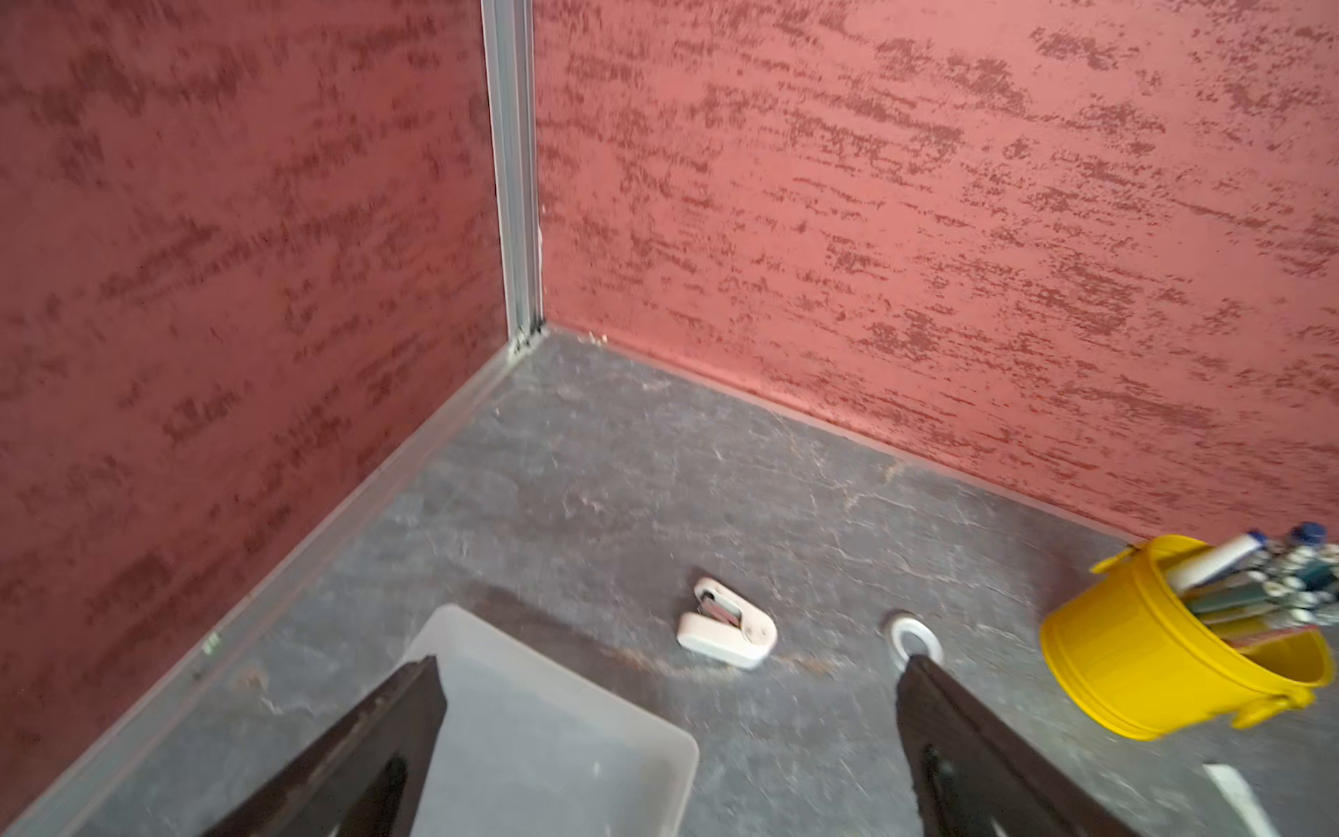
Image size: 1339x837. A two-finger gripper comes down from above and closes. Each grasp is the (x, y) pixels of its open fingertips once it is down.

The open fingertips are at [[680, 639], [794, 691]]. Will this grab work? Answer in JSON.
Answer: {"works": false, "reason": "finger_hits_object"}

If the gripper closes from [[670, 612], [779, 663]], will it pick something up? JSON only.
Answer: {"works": true}

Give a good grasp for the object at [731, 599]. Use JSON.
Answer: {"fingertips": [[696, 688], [740, 582]]}

